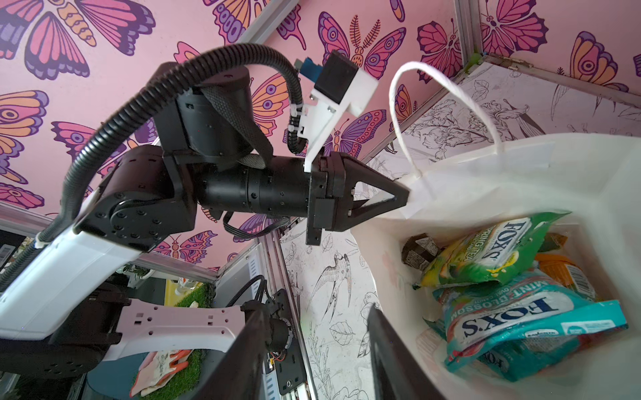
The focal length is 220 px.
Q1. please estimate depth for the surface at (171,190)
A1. 18.9 cm

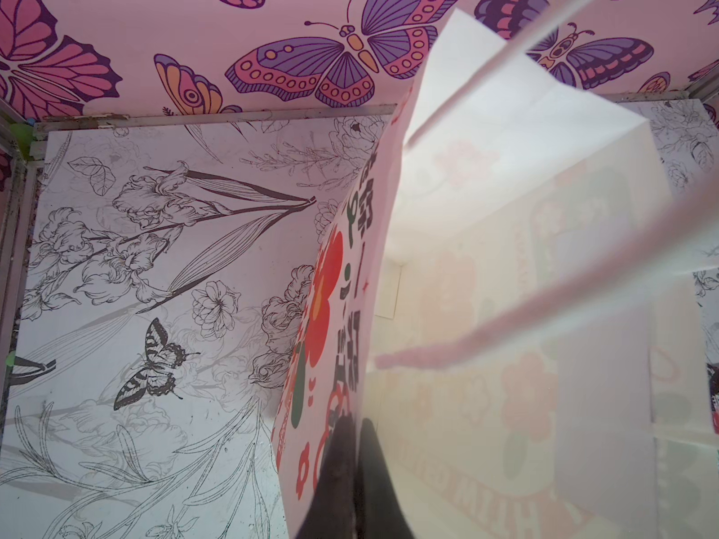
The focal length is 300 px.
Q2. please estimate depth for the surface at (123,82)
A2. 38.6 cm

